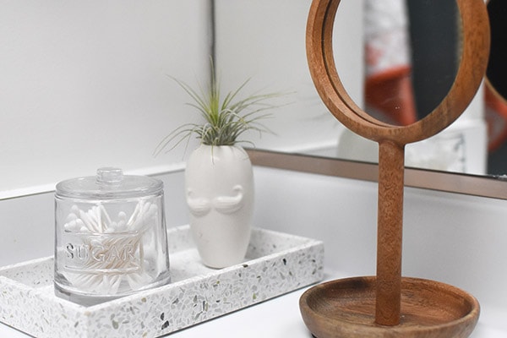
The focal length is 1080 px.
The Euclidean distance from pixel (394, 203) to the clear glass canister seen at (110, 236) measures 25.5 centimeters.
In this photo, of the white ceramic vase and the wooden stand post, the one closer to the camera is the wooden stand post.
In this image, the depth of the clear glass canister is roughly 97.0 centimeters.
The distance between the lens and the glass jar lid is 100.3 centimeters.
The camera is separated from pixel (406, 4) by 103.4 centimeters.
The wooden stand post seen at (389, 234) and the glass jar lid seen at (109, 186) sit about 26.5 centimeters from each other.
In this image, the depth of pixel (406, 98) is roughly 103.7 centimeters.
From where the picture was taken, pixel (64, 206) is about 99.1 centimeters away.
